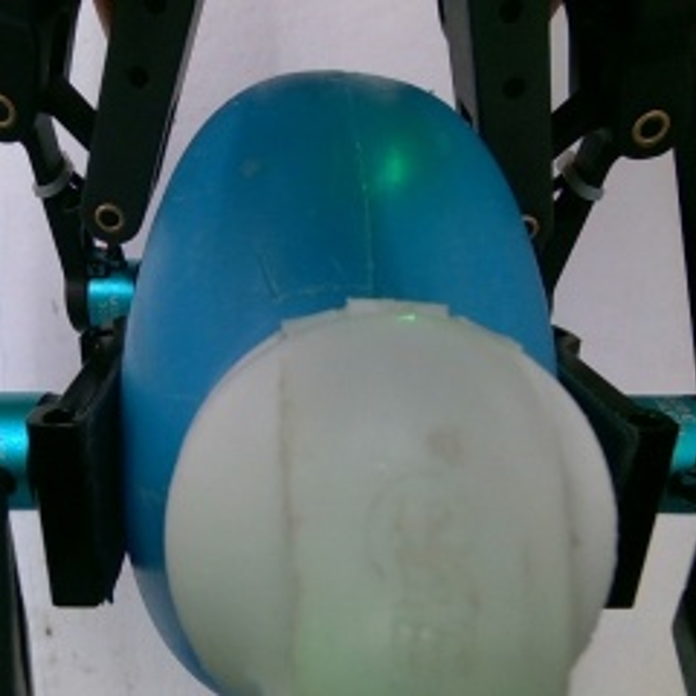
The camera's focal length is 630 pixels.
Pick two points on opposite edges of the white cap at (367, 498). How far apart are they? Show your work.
Real size ~ 4.2 cm
Endpoints: (169, 498), (613, 498)
Size in the image = 613 - 169 = 444 px
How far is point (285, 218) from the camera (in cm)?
7.9
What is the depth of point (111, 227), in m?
0.139
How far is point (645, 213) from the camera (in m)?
0.267
